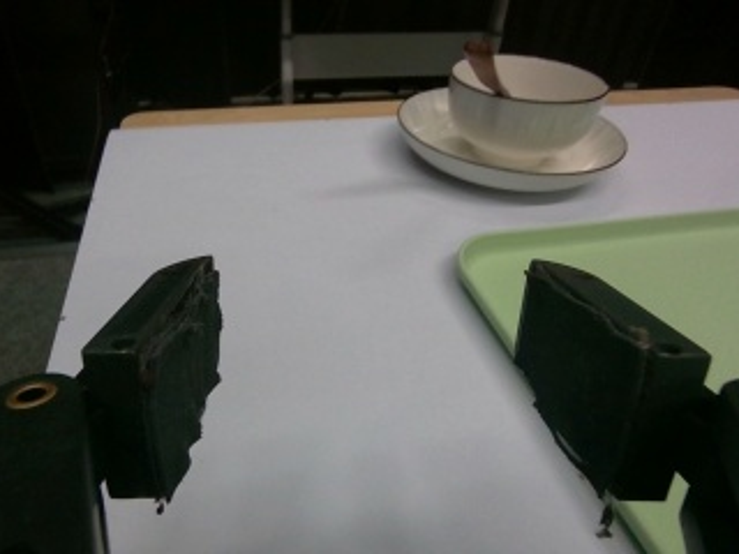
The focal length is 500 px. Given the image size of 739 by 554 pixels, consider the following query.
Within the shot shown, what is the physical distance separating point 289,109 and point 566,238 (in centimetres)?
34.8

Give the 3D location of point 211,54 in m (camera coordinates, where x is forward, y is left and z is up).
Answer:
(1.577, 0.514, 0.725)

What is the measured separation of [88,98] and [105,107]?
6.0 cm

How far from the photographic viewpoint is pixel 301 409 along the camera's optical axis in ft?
0.716

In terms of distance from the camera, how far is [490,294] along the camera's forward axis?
11.29 inches

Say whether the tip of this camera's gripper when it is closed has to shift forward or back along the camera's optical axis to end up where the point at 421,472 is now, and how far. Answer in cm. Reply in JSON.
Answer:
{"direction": "forward", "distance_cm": 8.9}

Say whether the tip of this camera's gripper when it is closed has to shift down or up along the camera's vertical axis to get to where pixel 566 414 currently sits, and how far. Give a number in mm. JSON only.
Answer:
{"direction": "down", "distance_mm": 17}

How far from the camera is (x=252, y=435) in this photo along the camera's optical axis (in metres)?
0.205

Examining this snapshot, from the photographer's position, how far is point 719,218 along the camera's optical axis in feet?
1.210

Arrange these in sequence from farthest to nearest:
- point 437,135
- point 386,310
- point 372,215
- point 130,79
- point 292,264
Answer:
point 130,79 > point 437,135 > point 372,215 > point 292,264 > point 386,310

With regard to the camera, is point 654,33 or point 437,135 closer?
point 437,135

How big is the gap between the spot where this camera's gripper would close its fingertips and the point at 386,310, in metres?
0.163

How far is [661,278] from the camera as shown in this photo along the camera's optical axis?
31.8 cm

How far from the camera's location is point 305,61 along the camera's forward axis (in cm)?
174.7

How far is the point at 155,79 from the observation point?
169.1 cm

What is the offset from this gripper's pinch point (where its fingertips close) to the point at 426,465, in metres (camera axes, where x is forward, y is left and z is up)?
(0.092, -0.023, -0.070)

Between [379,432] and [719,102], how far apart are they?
62.6cm

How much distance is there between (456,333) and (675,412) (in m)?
0.193

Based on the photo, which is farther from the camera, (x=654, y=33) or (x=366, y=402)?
(x=654, y=33)

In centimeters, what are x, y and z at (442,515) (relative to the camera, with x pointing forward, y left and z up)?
(19.0, -2.7, -8.9)

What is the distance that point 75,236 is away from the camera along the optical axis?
1.272m

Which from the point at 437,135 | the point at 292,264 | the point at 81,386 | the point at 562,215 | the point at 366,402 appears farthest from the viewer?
the point at 437,135

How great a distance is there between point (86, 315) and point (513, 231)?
253 mm

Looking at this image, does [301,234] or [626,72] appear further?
[626,72]

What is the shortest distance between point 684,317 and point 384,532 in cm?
21.1

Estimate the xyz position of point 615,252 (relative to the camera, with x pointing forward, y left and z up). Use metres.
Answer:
(0.334, -0.156, 0.016)

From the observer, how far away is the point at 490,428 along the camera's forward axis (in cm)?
22.3
